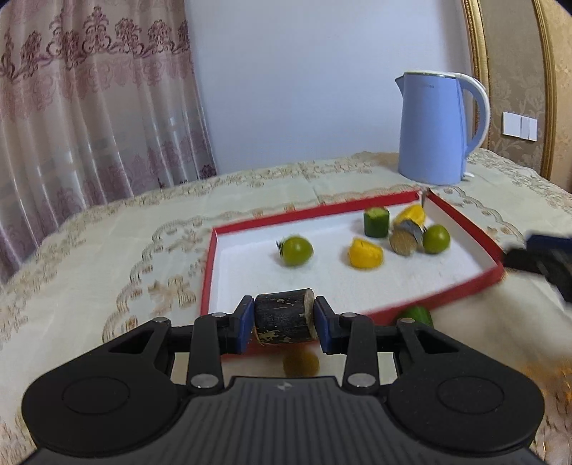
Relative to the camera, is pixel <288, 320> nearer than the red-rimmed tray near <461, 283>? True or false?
true

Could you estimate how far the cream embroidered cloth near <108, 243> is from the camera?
42.6 centimeters

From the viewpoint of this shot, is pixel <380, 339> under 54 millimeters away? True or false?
false

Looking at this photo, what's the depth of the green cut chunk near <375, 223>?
31.9 centimeters

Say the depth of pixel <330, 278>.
28.2 centimeters

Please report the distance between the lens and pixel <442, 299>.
20.7 centimeters

